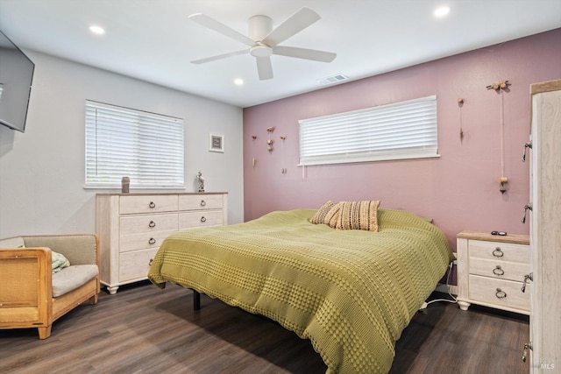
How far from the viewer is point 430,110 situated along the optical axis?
10.7 feet

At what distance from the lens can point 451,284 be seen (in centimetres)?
311

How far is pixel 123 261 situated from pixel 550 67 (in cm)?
455

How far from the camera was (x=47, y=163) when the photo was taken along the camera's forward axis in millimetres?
3039

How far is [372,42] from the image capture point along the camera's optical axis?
2820 mm

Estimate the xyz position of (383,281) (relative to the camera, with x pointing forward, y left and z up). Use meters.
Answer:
(1.60, -0.56, -0.52)

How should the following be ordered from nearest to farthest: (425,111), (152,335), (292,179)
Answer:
(152,335)
(425,111)
(292,179)

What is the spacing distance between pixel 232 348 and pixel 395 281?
3.91ft

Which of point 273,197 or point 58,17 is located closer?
point 58,17

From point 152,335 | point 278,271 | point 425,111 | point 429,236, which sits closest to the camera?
point 278,271

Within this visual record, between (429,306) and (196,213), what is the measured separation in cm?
283

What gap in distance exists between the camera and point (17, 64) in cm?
250

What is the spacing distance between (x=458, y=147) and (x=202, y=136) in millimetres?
3408

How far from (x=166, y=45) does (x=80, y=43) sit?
0.81 metres

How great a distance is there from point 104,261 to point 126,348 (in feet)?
4.83

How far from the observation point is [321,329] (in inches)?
56.6

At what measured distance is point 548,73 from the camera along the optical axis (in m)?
2.63

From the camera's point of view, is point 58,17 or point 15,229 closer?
point 58,17

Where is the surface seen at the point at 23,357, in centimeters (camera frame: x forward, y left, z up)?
(190, 167, -111)

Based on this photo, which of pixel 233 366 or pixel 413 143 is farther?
pixel 413 143

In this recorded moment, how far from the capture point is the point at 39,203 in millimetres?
2984

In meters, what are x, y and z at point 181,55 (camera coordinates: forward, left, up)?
(3.08, 1.04, 1.38)

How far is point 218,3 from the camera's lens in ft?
7.24
